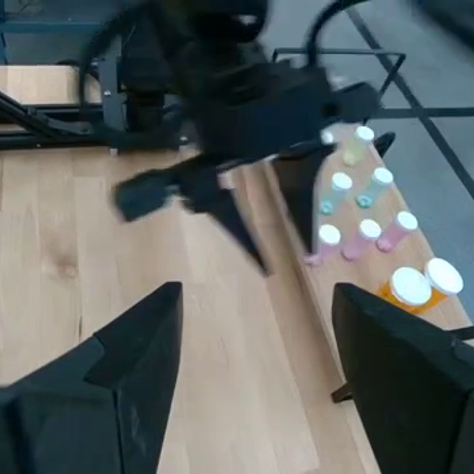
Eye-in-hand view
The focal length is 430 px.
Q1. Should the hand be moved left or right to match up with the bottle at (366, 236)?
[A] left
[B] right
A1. B

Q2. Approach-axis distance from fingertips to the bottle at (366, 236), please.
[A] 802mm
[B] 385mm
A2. B

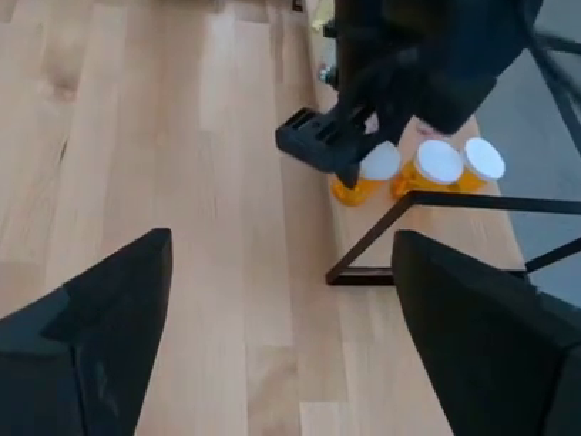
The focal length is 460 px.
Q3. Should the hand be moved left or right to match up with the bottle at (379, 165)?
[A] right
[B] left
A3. A

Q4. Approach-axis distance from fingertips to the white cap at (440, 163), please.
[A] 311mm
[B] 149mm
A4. A

